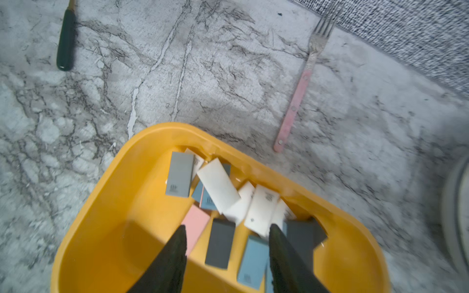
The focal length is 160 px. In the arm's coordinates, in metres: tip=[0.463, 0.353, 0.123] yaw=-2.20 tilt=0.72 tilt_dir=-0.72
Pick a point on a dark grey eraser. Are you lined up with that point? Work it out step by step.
Dark grey eraser: at (220, 244)
Going straight down, the gripper lands at: (223, 213)
Offset right in the image: about -0.003 m
Offset up in the image: about -0.028 m
Image right, in the arm's axes = (cos(yaw), sin(yaw)) = (cos(-2.20), sin(-2.20)) = (-0.589, -0.808)
Image up, in the arm's axes = (-sin(yaw), cos(yaw)) = (0.808, -0.589)
Move = offset right * image right + offset up * image up = -0.003 * (-0.589, -0.808) + (-0.028) * (0.808, -0.589) = (-0.021, 0.019) m
Target = tip + move = (0.463, 0.353) + (-0.021, 0.019) = (0.442, 0.372) m
Length of the move = sqrt((-0.021)^2 + 0.019^2) = 0.028 m
Lined up (within 0.02 m)? 0.028 >= 0.02, so no
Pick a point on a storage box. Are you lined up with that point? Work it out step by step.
Storage box: at (96, 240)
Going straight down, the gripper lands at: (223, 213)
Offset right in the image: about -0.116 m
Offset up in the image: about -0.020 m
Image right, in the arm's axes = (cos(yaw), sin(yaw)) = (cos(-2.20), sin(-2.20)) = (-0.589, -0.808)
Image up, in the arm's axes = (-sin(yaw), cos(yaw)) = (0.808, -0.589)
Move = offset right * image right + offset up * image up = -0.116 * (-0.589, -0.808) + (-0.020) * (0.808, -0.589) = (0.052, 0.106) m
Target = tip + move = (0.463, 0.353) + (0.052, 0.106) = (0.515, 0.459) m
Length of the move = sqrt(0.052^2 + 0.106^2) = 0.118 m
Lined up (within 0.02 m)? 0.118 >= 0.02, so no
